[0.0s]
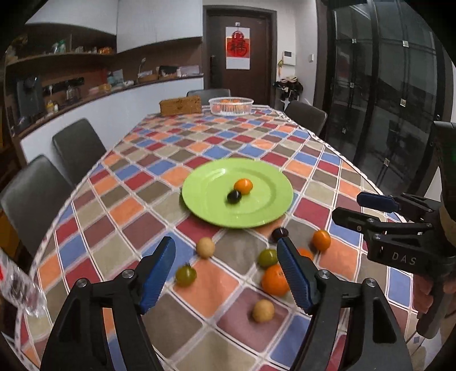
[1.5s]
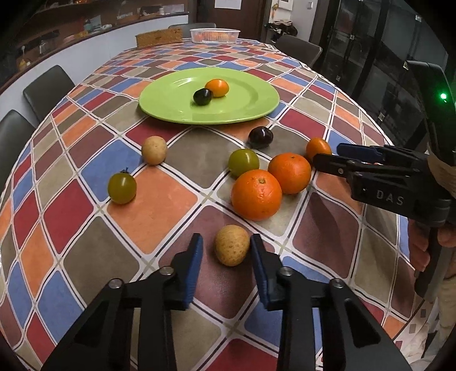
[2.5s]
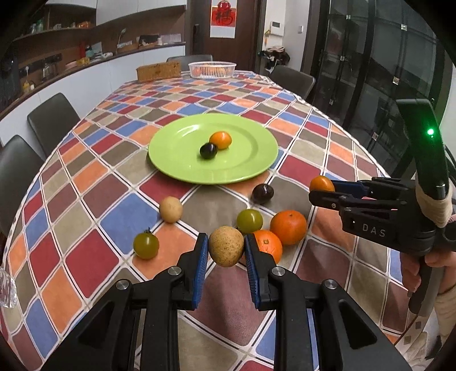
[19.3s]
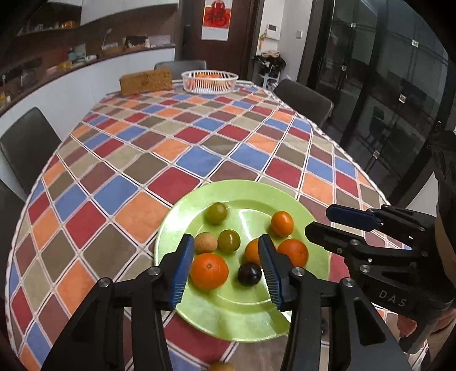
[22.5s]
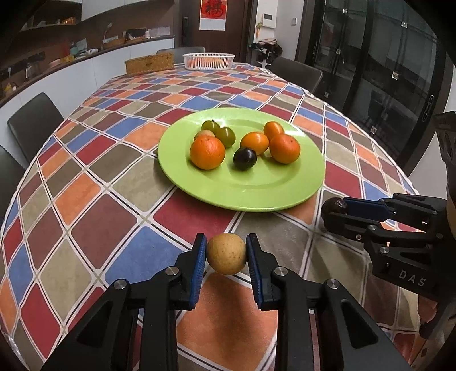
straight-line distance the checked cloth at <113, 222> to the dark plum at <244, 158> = 15.7 cm.
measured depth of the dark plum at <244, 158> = 19.2 cm.
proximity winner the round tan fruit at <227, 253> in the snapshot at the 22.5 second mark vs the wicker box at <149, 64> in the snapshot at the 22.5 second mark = The round tan fruit.
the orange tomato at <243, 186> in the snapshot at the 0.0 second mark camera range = 33.4 cm.
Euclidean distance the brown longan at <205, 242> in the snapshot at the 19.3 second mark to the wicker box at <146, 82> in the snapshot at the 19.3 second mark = 79.3 cm.
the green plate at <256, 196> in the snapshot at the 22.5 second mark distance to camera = 16.6 cm.
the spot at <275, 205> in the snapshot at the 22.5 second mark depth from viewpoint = 15.5 cm.
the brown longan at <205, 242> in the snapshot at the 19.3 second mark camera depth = 18.8 cm.
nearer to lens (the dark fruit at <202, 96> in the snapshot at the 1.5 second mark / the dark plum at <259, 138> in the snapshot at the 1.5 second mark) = The dark plum.
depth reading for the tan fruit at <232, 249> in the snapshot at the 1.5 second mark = 10.9 cm.
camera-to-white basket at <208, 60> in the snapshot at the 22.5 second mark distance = 63.4 cm.
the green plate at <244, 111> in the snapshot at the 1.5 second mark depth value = 21.0 cm.
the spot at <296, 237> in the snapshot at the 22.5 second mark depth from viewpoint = 15.7 cm.
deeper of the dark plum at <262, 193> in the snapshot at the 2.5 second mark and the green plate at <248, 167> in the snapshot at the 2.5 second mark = The green plate.
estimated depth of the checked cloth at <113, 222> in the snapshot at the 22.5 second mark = 15.1 cm.
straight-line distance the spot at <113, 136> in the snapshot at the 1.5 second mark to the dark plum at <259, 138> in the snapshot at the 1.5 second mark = 19.0 cm.
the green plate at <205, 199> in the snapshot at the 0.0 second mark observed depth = 33.2 cm.
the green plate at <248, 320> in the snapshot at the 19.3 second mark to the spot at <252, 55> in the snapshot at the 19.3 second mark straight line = 241.6 cm.
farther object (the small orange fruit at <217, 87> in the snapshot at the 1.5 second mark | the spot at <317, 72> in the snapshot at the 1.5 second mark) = The spot at <317, 72> in the snapshot at the 1.5 second mark.
